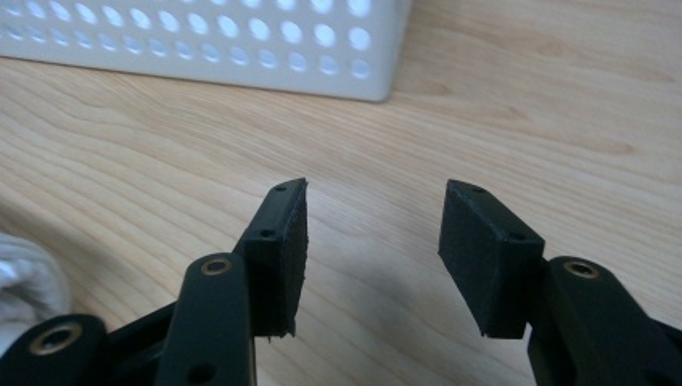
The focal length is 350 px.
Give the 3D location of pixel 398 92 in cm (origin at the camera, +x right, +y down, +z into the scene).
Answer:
(3.0, -5.1, 18.0)

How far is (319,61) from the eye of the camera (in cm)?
16.2

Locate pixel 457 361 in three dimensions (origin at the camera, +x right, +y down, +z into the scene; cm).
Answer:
(3.8, 5.4, 11.2)

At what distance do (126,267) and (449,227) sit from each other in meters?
0.121

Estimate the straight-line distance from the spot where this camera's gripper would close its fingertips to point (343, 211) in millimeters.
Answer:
32

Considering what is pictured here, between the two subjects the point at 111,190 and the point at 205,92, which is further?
the point at 205,92

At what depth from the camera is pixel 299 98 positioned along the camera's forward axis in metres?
0.181

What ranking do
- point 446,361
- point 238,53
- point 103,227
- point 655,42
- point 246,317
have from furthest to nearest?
1. point 655,42
2. point 238,53
3. point 103,227
4. point 446,361
5. point 246,317

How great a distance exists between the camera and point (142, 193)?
153 millimetres

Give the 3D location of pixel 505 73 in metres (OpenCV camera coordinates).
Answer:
(0.088, -0.063, 0.184)

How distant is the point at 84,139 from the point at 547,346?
20.6 cm

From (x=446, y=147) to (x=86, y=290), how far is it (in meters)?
0.157

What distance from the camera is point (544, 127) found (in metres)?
0.163

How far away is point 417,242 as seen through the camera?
0.135 m

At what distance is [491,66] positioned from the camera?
0.187 meters

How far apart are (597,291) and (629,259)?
3.54 inches

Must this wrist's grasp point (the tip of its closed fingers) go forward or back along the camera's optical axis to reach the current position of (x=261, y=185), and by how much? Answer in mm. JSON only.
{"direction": "forward", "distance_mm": 40}

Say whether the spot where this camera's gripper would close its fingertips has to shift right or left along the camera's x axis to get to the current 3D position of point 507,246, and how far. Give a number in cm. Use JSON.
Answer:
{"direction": "right", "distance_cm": 2.4}

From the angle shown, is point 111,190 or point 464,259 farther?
point 111,190

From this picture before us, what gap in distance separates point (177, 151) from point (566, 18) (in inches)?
9.17

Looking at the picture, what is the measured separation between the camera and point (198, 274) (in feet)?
0.214

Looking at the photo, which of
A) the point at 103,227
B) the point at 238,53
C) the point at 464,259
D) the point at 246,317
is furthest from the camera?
the point at 238,53

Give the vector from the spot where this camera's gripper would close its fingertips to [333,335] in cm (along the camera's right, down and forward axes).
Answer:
(-1.1, 4.2, 0.5)

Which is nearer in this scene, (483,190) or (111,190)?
(483,190)

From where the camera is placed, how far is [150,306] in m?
0.126

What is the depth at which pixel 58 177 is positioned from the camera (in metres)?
0.161
